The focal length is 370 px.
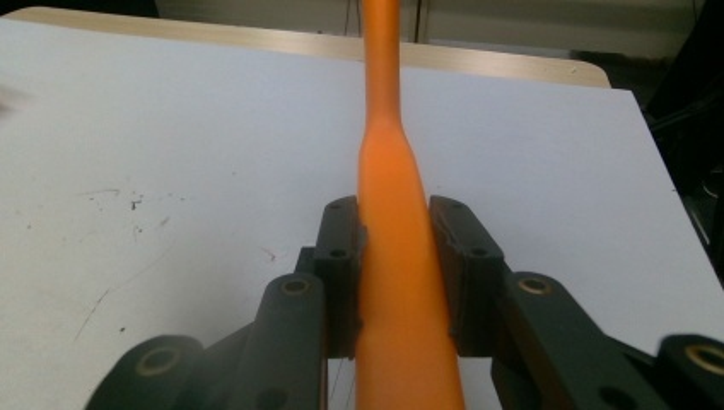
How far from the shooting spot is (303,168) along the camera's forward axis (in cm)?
25.4

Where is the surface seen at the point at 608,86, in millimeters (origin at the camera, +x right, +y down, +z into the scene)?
(247, -118, 368)

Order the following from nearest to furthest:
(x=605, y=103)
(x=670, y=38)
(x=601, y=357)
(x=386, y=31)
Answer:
(x=601, y=357), (x=386, y=31), (x=605, y=103), (x=670, y=38)

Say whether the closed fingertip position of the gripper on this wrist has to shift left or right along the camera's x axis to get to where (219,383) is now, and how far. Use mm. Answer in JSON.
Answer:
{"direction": "left", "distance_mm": 32}

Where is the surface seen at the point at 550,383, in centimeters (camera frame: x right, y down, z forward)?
(2.7, 2.5, 5.2)

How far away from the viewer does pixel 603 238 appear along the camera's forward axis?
8.23 inches

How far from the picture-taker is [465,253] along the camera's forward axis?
3.10 inches

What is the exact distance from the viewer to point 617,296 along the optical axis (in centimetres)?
18.4

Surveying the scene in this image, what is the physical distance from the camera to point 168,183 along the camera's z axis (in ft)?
0.804

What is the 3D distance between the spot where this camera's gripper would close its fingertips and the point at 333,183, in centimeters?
13.4

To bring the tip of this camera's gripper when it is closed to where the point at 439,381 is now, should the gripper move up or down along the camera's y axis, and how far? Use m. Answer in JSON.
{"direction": "down", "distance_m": 0.029}

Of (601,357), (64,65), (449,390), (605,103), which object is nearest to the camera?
(601,357)

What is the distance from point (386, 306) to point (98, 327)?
0.163 m

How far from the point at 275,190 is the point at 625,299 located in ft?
0.664

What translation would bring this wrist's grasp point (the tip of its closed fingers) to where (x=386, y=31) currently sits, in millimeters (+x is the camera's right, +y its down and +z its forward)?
(3, -86, 57)

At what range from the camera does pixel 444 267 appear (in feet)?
0.293

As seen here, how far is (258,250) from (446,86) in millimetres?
223

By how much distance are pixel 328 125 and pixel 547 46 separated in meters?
1.322

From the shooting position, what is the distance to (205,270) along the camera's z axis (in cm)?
19.7

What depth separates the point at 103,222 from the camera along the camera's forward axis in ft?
0.726

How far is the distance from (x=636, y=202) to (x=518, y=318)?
21.8 centimetres

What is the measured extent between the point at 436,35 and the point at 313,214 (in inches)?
54.08

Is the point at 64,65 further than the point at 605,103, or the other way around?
the point at 64,65

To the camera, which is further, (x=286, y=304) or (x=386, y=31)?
(x=386, y=31)

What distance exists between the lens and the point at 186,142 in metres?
0.276

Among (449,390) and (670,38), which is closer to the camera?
(449,390)

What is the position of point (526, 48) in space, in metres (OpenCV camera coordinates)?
(0.597, -0.562, 1.332)
